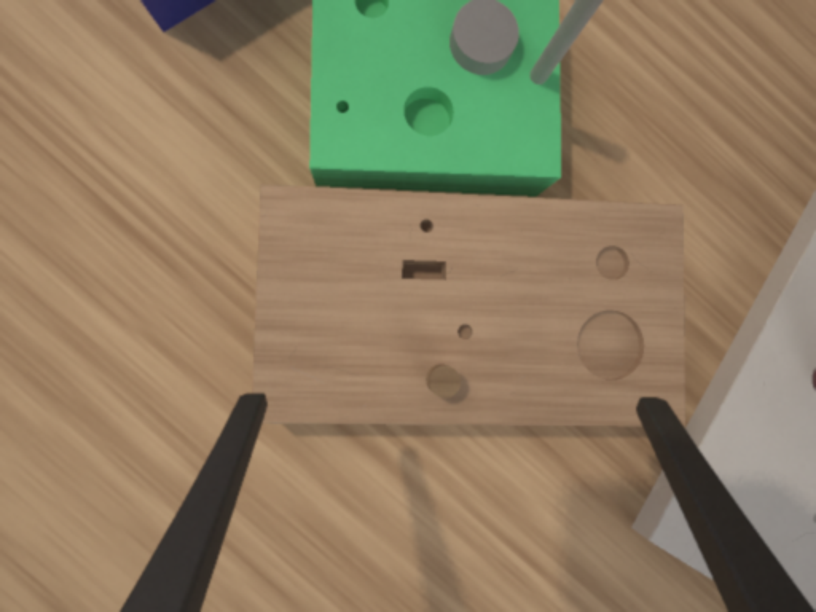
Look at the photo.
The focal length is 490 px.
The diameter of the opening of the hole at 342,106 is 0.5 cm.
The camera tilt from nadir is 6°.
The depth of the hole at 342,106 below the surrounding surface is 0.8 cm.
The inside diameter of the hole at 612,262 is 1.3 cm.
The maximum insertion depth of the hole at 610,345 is 0.4 cm.
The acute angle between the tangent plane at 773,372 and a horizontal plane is 0°.
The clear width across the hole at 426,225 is 0.5 cm.
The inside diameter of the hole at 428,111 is 1.8 cm.
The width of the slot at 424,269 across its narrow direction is 0.7 cm.
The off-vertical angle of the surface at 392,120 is 90°.
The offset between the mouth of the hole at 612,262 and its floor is 0.4 cm.
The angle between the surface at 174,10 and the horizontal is 90°.
